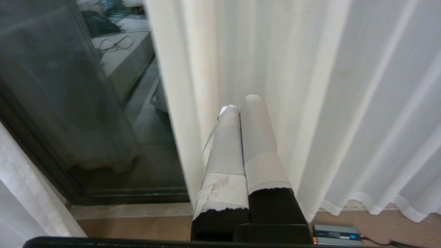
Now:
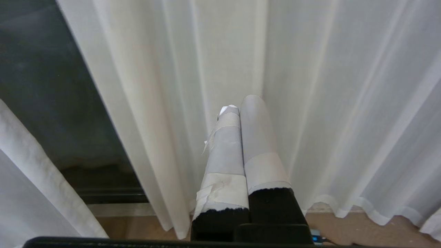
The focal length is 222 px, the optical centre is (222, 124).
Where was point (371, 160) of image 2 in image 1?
[416, 157]
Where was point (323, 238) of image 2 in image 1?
[361, 236]
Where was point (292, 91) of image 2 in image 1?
[352, 89]
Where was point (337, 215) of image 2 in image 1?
[371, 212]
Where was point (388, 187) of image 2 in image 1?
[427, 184]
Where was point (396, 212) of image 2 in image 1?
[433, 209]
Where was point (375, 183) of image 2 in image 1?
[413, 181]
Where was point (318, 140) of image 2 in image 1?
[367, 137]
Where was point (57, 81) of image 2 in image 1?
[103, 80]
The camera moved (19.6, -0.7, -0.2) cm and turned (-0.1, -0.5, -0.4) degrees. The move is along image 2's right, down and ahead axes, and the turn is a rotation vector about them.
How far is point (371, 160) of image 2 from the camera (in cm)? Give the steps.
Same point in image 1: (416, 157)
Lens distortion: small
With the camera's turn undone = (416, 157) rotated by (0.1, 0.5, 0.4) degrees = (419, 158)
Parallax in x = 419 − 371 = 48 px
Pixels from centre = 419 − 222 = 197 px
Depth = (focal length × move right − pixels from centre × move ahead) ÷ parallax = (222 × 19.6 − 197 × (-0.2)) ÷ 48 = (4351.2 − (-39.4)) ÷ 48 = 4390.6 ÷ 48 = 91.5 cm
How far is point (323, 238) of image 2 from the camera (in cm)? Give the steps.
Same point in image 1: (361, 236)
Lens distortion: small
With the camera's turn undone = (361, 236) rotated by (0.1, 0.5, 0.4) degrees = (363, 237)
Parallax in x = 363 − 323 = 40 px
Pixels from centre = 363 − 222 = 141 px
Depth = (focal length × move right − pixels from centre × move ahead) ÷ parallax = (222 × 19.6 − 141 × (-0.2)) ÷ 40 = (4351.2 − (-28.2)) ÷ 40 = 4379.4 ÷ 40 = 109.5 cm
